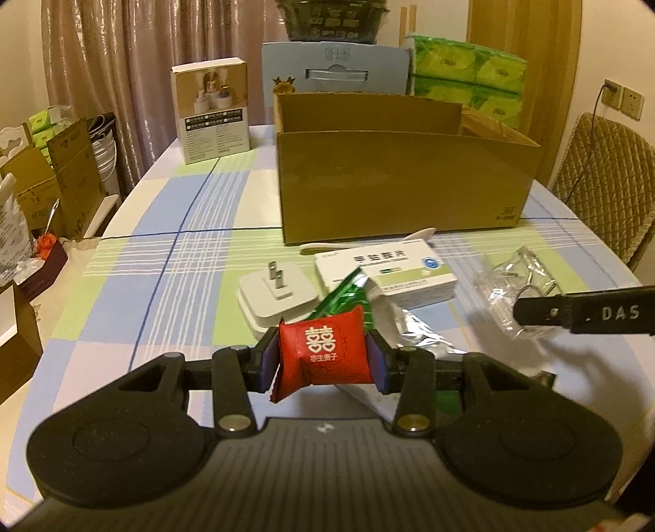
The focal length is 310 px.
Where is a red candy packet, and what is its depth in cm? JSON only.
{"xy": [323, 352], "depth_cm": 12.2}
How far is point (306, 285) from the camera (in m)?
0.257
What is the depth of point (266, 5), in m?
1.077
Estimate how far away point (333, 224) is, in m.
0.338
